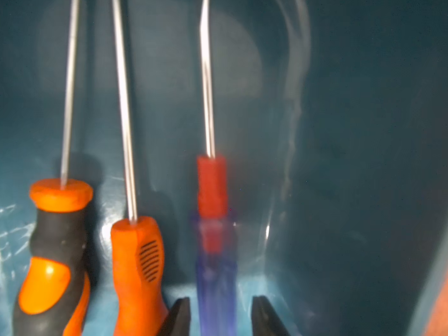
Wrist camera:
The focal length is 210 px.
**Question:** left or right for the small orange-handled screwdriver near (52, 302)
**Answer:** left

